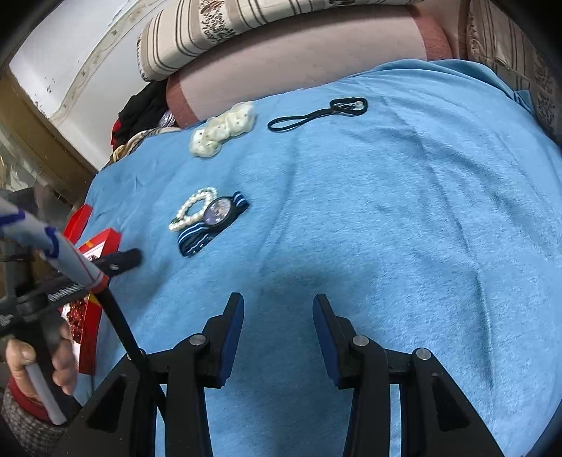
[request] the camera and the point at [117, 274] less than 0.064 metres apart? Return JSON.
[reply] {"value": false}
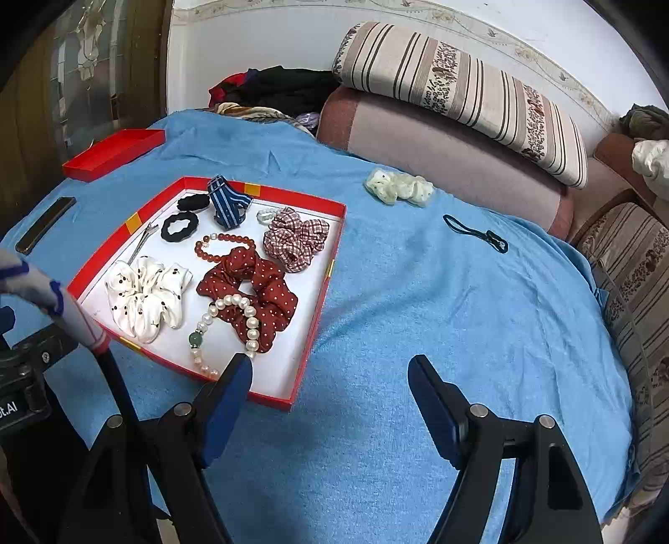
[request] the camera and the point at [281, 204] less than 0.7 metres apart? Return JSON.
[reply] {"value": true}
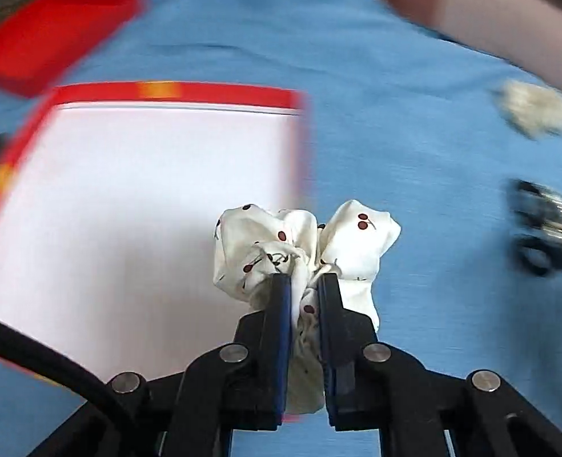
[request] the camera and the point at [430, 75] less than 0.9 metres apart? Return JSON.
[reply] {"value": true}
